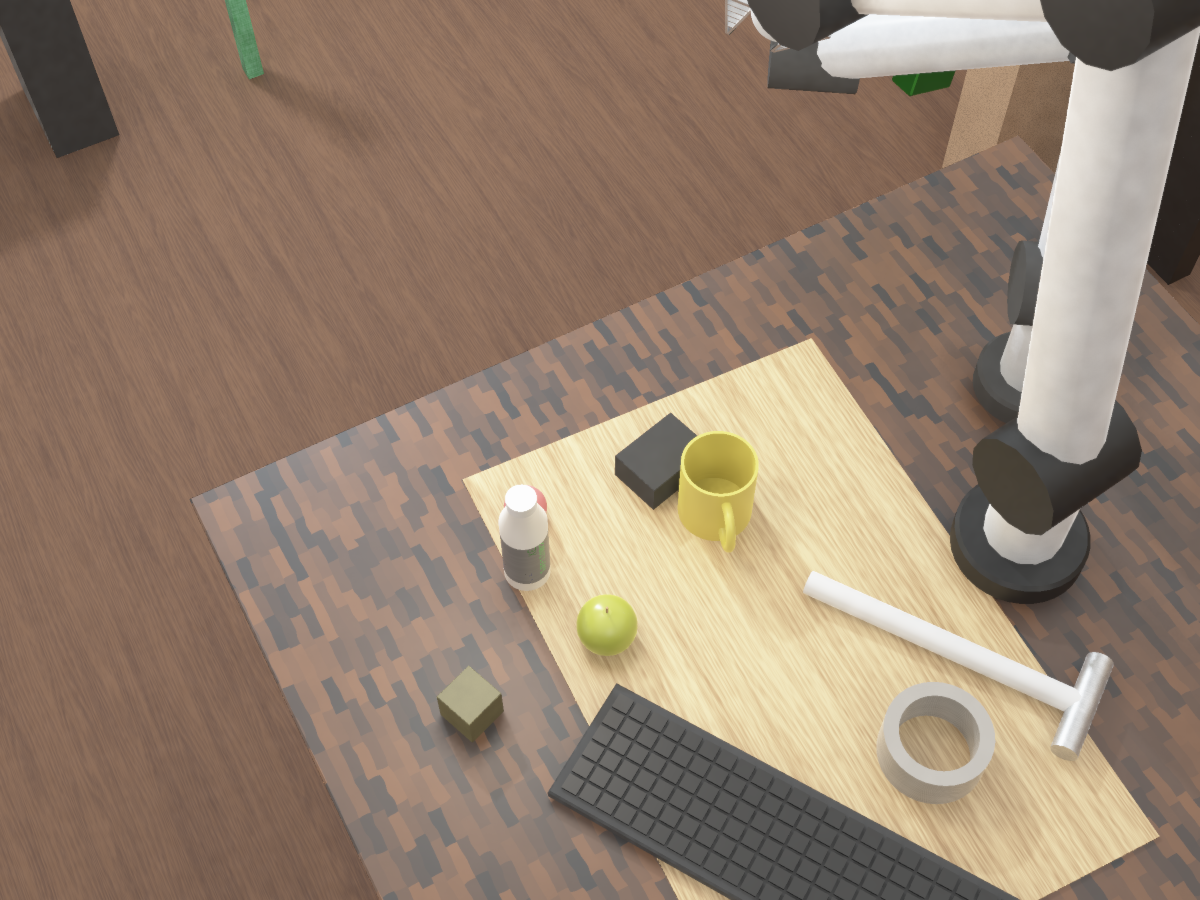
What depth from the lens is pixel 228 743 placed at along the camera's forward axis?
228.5 cm

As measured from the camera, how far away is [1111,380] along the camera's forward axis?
4.446 ft

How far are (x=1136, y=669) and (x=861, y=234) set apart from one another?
24.03 inches

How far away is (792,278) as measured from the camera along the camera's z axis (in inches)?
72.00

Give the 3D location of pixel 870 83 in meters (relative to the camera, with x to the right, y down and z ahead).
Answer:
(0.524, -0.709, 3.017)

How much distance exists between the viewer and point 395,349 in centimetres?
267.3

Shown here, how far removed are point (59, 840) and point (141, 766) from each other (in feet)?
0.485

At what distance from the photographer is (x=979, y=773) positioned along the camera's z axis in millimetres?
1444

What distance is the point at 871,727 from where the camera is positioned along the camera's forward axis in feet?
4.987

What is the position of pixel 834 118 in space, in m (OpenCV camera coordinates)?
(0.446, -0.631, 2.967)

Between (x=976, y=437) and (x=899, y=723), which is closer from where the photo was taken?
(x=899, y=723)

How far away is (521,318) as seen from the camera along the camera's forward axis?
2.709 meters

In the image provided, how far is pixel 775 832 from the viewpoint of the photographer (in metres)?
1.446

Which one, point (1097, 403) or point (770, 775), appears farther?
point (770, 775)

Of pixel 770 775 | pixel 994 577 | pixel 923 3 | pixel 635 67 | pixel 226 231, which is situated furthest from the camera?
pixel 635 67

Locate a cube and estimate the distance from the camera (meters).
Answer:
[470,704], 1.490 meters

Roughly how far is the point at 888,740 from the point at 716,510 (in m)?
0.287

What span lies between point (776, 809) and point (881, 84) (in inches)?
75.30
